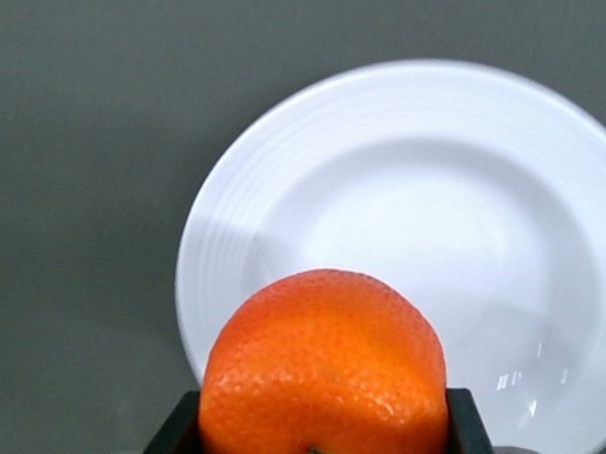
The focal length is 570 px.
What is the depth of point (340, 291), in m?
0.153
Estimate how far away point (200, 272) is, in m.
0.253
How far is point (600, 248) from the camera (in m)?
0.242
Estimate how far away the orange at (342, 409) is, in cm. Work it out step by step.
Actual span ≈ 6.0 cm
Endpoints: (198, 422), (446, 401)
Apparent span = √((446 - 198)² + (422 - 401)²) = 249 px
Depth = focal length × actual span / apparent span = 570 × 6.0 / 249 = 13.7 cm
